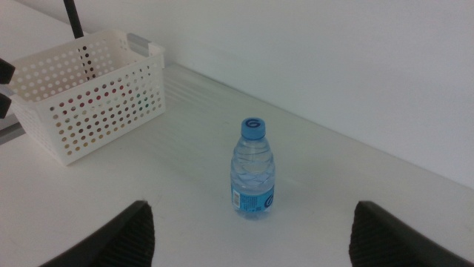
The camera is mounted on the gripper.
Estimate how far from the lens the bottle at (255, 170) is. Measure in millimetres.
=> 454
